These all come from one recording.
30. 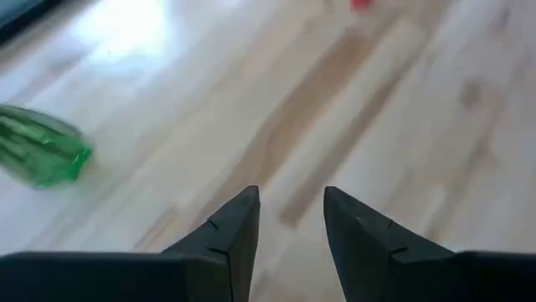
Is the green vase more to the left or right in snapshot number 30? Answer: Left.
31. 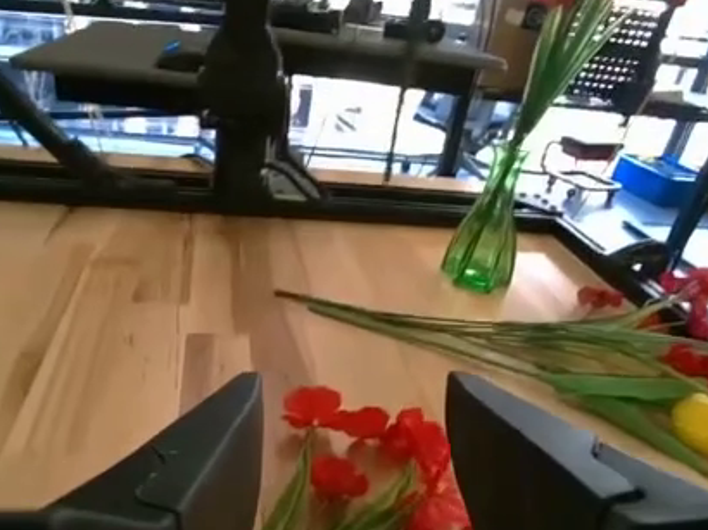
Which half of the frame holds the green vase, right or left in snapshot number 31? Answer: Right.
